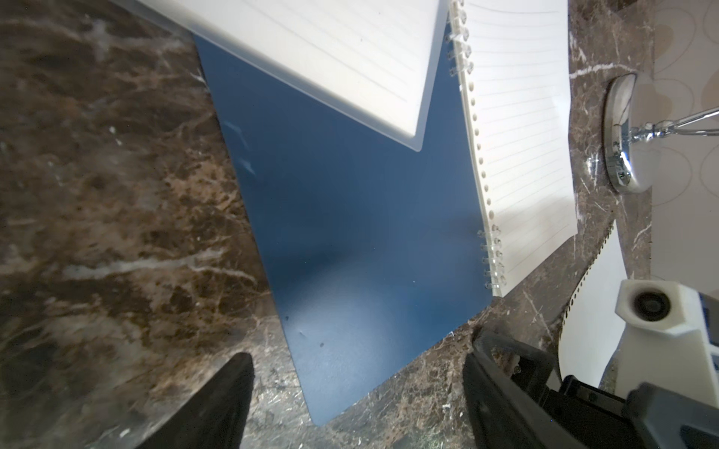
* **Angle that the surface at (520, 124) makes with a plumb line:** 90 deg
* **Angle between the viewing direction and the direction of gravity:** 30 deg
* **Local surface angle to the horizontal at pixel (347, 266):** 1 deg
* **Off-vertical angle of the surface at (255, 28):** 86 deg
